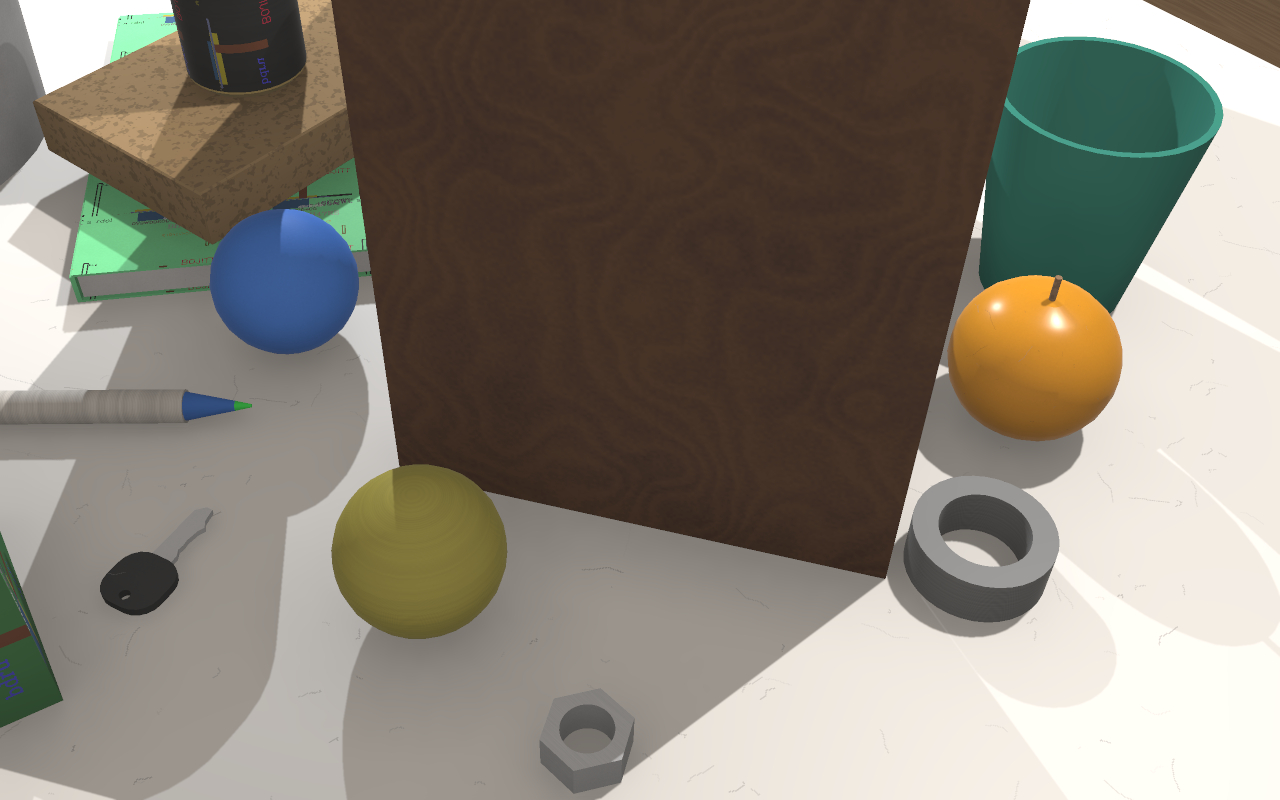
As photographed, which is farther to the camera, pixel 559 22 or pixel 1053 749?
pixel 1053 749

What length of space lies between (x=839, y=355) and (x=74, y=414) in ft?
0.95

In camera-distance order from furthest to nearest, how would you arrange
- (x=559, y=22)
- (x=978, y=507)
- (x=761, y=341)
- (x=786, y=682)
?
1. (x=978, y=507)
2. (x=786, y=682)
3. (x=761, y=341)
4. (x=559, y=22)

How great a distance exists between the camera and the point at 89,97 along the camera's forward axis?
0.59 m

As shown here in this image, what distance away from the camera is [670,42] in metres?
0.34

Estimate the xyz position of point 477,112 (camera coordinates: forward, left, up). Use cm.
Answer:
(37.6, 4.5, 8.0)

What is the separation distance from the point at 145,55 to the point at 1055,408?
433 mm

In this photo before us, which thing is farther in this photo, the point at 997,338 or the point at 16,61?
the point at 16,61

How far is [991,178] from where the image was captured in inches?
21.39

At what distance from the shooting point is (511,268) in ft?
1.35

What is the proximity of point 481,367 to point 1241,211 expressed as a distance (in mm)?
386

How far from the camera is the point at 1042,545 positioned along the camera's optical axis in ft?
1.49

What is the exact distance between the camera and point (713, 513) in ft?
1.53

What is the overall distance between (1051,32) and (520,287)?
1.475ft

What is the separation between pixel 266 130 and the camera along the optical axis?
0.58m

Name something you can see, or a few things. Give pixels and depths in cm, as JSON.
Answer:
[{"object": "key", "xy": [151, 570], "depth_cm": 45.7}]

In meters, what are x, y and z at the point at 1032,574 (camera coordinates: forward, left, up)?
(0.446, -0.130, -0.058)

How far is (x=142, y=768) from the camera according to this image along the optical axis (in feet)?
1.34
